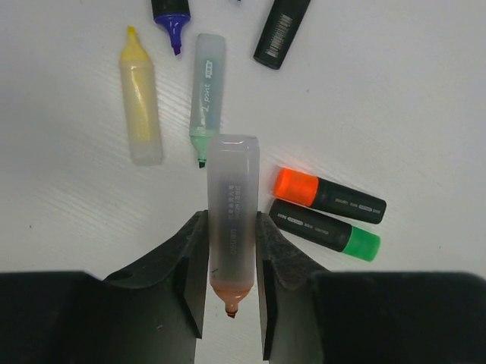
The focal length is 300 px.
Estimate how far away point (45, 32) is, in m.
0.216
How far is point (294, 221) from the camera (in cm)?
25.3
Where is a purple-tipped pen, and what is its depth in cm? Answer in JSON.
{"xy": [171, 19], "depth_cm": 21.6}
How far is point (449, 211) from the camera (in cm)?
29.1
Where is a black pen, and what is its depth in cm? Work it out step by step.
Pixel: (283, 30)
Edges: (265, 24), (295, 36)
Size in pixels = sqrt((295 - 265)**2 + (36 - 24)**2) = 32 px
Actual size ~ 2.5 cm
Depth = focal length * actual size / size in pixels = 300 * 2.5 / 32 = 23.4 cm
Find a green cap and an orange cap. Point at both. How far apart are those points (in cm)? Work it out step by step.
Green cap: pixel (364, 244), depth ~ 26.3 cm
Orange cap: pixel (295, 186), depth ~ 24.7 cm
Difference across the image ~ 8.2 cm
Depth difference = 26.3 - 24.7 = 1.6 cm
Distance = sqrt(difference across the image**2 + depth difference**2) = sqrt(8.2**2 + 1.6**2) = 8.4 cm
